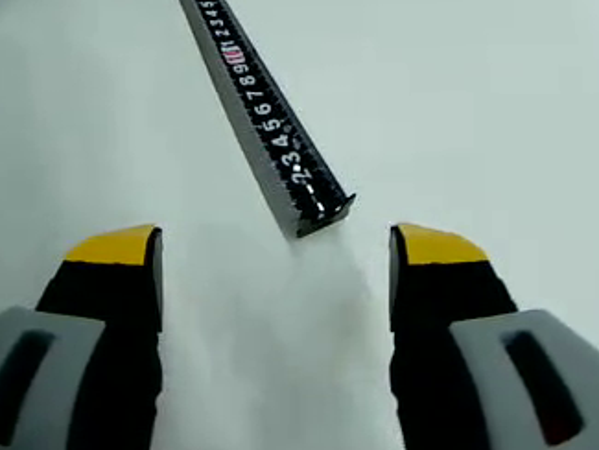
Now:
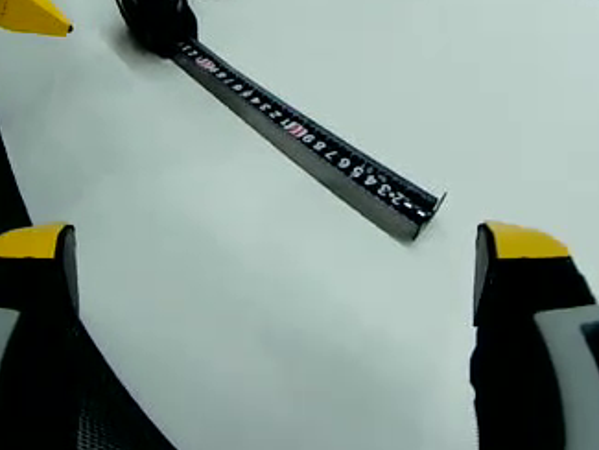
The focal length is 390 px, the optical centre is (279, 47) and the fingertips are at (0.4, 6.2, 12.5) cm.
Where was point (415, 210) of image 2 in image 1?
[314, 200]
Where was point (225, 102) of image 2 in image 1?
[184, 7]
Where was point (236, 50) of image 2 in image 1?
out of view
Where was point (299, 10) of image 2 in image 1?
out of view
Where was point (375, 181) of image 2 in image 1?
[285, 144]
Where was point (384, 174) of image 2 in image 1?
[300, 140]
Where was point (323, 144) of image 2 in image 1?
[252, 80]
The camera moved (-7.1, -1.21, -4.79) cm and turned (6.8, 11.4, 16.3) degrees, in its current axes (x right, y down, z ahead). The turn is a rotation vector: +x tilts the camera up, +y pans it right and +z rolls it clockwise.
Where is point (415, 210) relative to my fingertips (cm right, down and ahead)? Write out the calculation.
Same point in image 1: (314, 200)
Lens distortion: too large to triangulate
Estimated depth ~ 19.1 cm
Right of the camera ~ 7.4 cm
Down from the camera ~ 8.9 cm
From the fingertips = (right, down, depth) - fingertips = (7.4, 8.9, 19.1) - (0.4, 6.2, 12.5) = (7.0, 2.7, 6.6) cm
Between the fingers? no
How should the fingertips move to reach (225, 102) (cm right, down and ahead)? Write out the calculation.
Same point in image 1: (184, 7)
Lens distortion: small
With the camera's turn undone = (184, 7) rotated by (-6.8, -11.4, -16.3) degrees = (96, 94)
Parallax in x = 96 - 225 = -129 px
Pixels from centre = 96 - 279 = -183 px
Depth = (focal length * move right - pixels from centre * move ahead) / parallax = (390 * (-7.1) - (-183) * (-4.79)) / (-129) = (-2769 - 876.57) / (-129) = -3645.57 / (-129) = 28.3 cm
Right of the camera = (x - centre x) * depth / focal length = (225 - 279) * 28.3 / 390 = -3.9 cm
Down from the camera = (y - centre y) * depth / focal length = (102 - 47) * 28.3 / 390 = 4.0 cm
From the fingertips = (right, down, depth) - fingertips = (-3.9, 4.0, 28.3) - (0.4, 6.2, 12.5) = (-4.3, -2.2, 15.8) cm
Between the fingers? no
